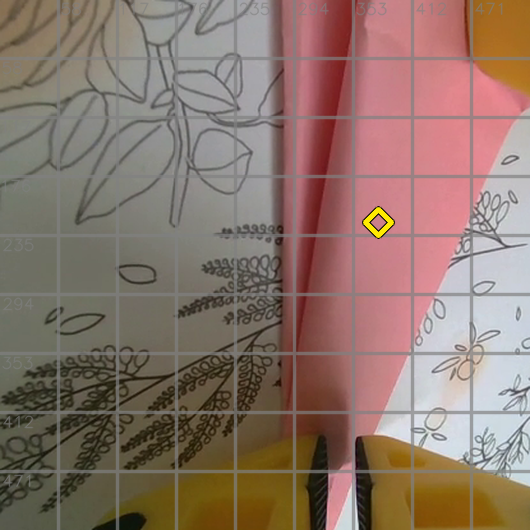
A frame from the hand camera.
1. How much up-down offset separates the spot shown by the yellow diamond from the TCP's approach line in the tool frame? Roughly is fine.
It's 4 cm up.
